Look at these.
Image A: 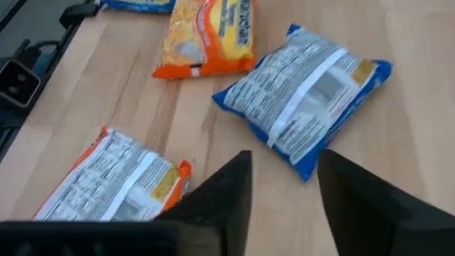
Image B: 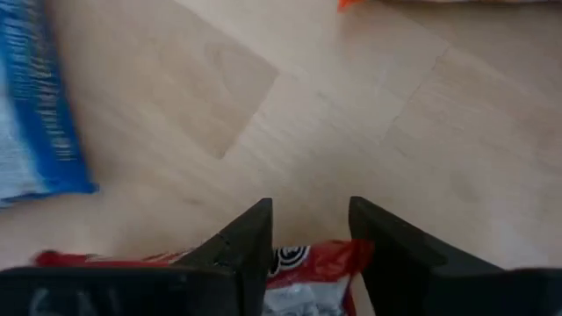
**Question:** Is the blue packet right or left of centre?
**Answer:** left

